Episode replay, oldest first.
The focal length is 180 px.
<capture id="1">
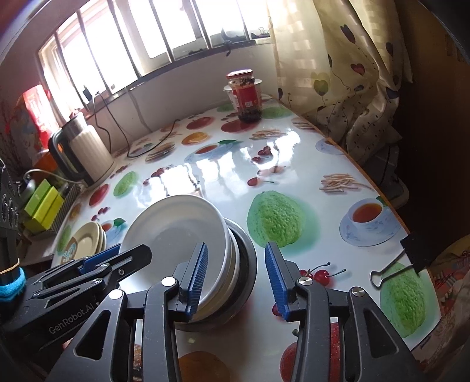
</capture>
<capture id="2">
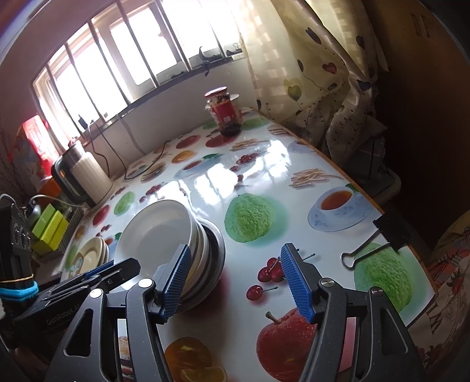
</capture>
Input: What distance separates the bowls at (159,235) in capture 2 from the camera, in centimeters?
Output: about 18.9 cm
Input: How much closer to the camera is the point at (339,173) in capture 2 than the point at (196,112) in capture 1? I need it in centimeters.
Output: 37.0 cm
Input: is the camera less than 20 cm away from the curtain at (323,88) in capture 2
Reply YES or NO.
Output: NO
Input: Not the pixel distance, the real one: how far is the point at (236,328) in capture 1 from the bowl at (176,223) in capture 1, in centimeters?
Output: about 12.4 cm
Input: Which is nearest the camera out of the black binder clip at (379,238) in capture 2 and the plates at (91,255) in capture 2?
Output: the black binder clip
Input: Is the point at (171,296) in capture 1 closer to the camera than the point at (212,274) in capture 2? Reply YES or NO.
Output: YES
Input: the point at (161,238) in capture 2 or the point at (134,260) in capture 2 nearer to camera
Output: the point at (134,260) in capture 2
